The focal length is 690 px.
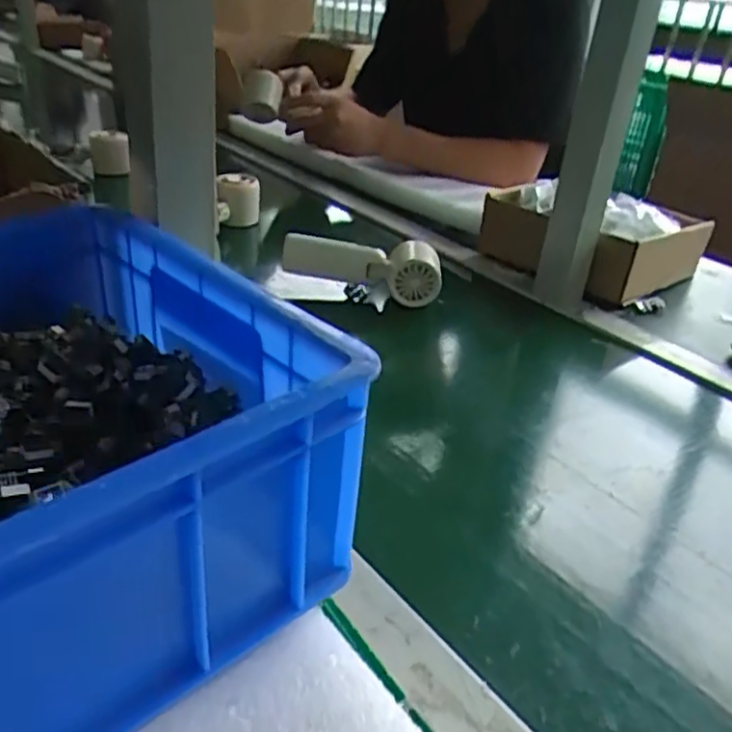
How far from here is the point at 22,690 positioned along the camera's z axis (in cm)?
22.8

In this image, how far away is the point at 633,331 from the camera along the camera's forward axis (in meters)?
0.740

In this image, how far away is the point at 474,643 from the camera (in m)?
0.361

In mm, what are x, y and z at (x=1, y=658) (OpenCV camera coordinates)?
(-112, 90, 213)

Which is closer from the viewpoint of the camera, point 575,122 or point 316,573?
point 316,573

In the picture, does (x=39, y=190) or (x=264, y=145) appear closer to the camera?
(x=39, y=190)

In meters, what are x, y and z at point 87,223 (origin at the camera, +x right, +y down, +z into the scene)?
(-0.177, -0.090, 0.438)

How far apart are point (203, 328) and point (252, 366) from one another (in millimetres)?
43

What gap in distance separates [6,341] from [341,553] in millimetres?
216

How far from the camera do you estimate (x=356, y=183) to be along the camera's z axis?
1.244 meters

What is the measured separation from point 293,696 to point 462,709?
88 mm

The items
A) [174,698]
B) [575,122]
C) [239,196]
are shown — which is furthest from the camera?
[239,196]

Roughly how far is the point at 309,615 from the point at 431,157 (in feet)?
3.389

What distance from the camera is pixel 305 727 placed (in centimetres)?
27.9

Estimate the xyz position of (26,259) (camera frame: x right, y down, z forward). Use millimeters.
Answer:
(-201, -63, 408)

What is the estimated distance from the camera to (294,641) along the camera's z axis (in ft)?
1.023

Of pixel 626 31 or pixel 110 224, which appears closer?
pixel 110 224

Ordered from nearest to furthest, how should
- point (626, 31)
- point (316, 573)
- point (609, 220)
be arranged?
1. point (316, 573)
2. point (626, 31)
3. point (609, 220)

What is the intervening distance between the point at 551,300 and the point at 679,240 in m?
0.176

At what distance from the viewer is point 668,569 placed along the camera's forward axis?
156.9 centimetres

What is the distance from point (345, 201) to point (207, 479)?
0.874 metres

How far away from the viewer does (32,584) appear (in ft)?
0.669

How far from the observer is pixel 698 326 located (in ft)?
2.562
